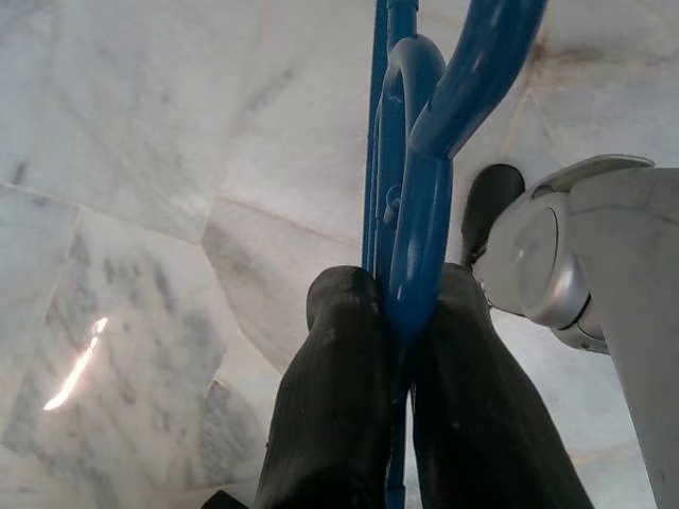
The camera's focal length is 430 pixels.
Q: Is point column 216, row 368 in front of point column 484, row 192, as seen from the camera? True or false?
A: false
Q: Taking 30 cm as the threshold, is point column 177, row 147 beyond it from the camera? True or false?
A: true
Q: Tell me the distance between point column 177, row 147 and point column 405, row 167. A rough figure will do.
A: They're about 67 cm apart.
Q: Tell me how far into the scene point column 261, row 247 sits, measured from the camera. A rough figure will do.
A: It's 66 cm away.
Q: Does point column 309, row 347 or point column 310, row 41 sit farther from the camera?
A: Point column 310, row 41 is deeper.
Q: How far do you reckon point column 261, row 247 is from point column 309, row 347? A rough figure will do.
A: Approximately 61 cm.
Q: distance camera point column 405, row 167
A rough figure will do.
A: Roughly 7 cm.
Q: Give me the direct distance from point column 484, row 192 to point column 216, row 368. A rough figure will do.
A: About 49 cm, straight-line.
